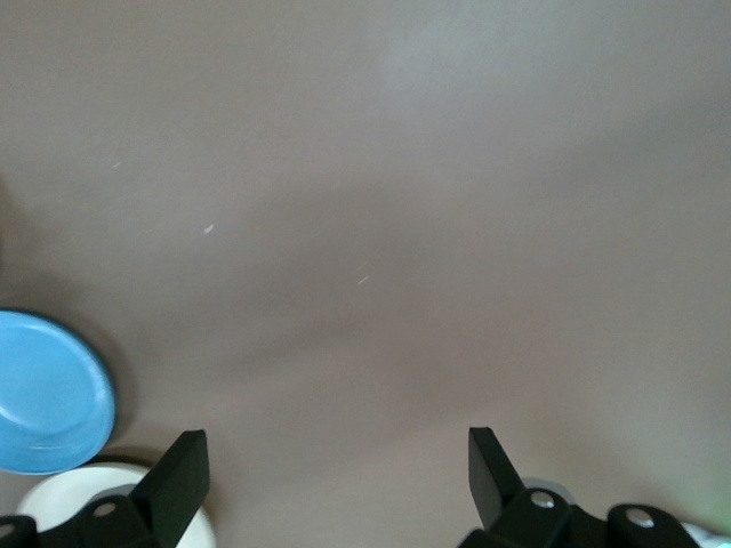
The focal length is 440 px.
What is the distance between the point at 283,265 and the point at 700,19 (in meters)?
0.43

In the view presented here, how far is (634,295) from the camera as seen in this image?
451 mm

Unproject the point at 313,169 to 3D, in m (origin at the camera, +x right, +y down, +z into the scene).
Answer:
(-0.052, -0.100, 0.415)

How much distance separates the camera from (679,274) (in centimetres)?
44.4

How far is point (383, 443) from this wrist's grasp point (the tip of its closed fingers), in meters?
0.37

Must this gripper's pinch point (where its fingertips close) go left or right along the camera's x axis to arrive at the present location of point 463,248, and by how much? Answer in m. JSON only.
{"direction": "right", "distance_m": 0.104}

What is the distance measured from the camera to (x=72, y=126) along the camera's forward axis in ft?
1.33

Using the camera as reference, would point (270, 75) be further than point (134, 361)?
No

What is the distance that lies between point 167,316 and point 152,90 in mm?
222

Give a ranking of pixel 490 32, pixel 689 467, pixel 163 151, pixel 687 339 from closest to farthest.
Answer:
1. pixel 490 32
2. pixel 163 151
3. pixel 687 339
4. pixel 689 467

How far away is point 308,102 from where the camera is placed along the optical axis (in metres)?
0.40

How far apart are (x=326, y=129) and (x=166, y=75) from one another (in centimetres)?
14.9

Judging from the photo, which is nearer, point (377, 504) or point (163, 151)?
point (163, 151)

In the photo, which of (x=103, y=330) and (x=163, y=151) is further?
(x=103, y=330)

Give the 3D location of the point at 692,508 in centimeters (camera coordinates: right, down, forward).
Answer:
(39.8, 28.6, 53.8)

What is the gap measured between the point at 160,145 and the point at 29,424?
35.5 cm

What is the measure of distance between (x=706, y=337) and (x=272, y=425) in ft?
1.58

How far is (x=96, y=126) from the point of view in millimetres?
405

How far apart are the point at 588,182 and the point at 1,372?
0.64 metres

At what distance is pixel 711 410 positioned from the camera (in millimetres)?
494

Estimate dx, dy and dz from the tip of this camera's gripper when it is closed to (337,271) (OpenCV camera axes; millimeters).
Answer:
(-20, -64, 283)

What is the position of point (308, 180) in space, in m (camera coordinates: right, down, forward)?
(-0.056, -0.090, 0.419)

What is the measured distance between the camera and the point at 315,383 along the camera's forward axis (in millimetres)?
488

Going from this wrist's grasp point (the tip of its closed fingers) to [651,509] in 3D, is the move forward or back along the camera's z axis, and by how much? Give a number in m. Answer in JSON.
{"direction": "back", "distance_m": 0.067}

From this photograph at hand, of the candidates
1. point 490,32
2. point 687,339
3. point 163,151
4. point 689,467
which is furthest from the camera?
point 689,467

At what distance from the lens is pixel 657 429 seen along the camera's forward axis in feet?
1.65

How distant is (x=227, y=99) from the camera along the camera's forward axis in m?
0.40
